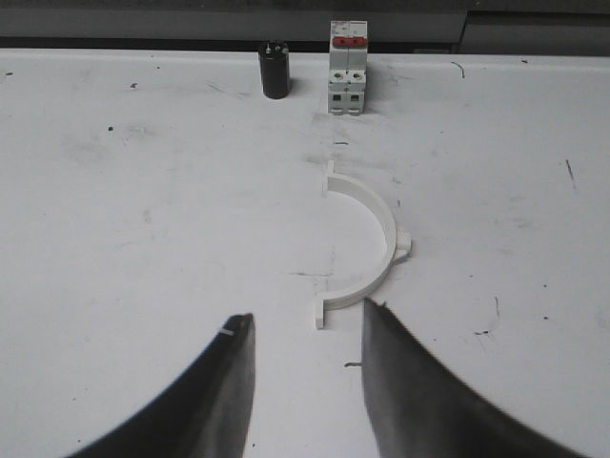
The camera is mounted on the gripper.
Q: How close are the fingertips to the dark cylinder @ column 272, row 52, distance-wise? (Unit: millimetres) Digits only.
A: 392
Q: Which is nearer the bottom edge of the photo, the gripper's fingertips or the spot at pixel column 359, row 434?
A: the spot at pixel column 359, row 434
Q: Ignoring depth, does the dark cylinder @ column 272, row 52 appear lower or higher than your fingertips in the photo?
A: higher
